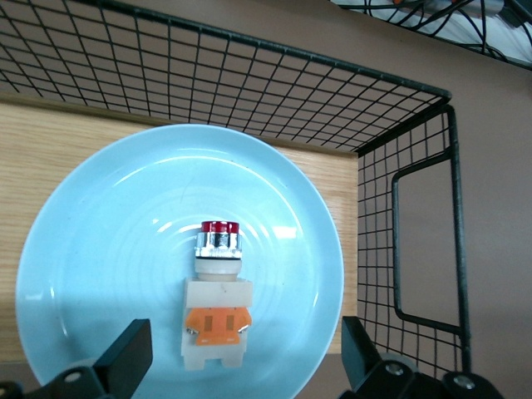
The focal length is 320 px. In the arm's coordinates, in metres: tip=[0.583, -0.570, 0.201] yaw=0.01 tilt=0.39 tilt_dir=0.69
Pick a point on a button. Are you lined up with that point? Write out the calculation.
Button: at (218, 299)
Spot straight below the gripper: (235, 313)
Offset right in the picture ≈ -0.010 m
Offset up in the picture ≈ 0.008 m
Picture right, in the arm's axes = (cos(yaw), sin(yaw)) = (cos(0.01), sin(0.01)) = (1.000, 0.010)
Picture up, in the arm's axes = (-sin(yaw), cos(yaw)) = (-0.010, 1.000)
Move = offset right · picture right + offset up · picture up = -0.010 · (1.000, 0.010) + 0.008 · (-0.010, 1.000) = (-0.010, 0.008) m
Goal = tip + move = (0.583, -0.570) + (-0.010, 0.008) = (0.573, -0.562) m
Length of the move = √((-0.010)² + 0.008²) = 0.013 m
Lined up (within 0.02 m)? 0.013 < 0.02, so yes
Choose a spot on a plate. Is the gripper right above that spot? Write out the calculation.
Plate: at (91, 249)
Spot straight below the gripper: (235, 313)
Offset right in the picture ≈ -0.084 m
Offset up in the picture ≈ 0.039 m
Picture right, in the arm's axes = (cos(yaw), sin(yaw)) = (cos(0.01), sin(0.01)) = (1.000, 0.010)
Picture up, in the arm's axes = (-sin(yaw), cos(yaw)) = (-0.010, 1.000)
Move = offset right · picture right + offset up · picture up = -0.084 · (1.000, 0.010) + 0.039 · (-0.010, 1.000) = (-0.084, 0.038) m
Goal = tip + move = (0.583, -0.570) + (-0.084, 0.038) = (0.499, -0.532) m
Length of the move = √((-0.084)² + 0.038²) = 0.092 m
Lined up (within 0.02 m)? 0.092 ≥ 0.02, so no
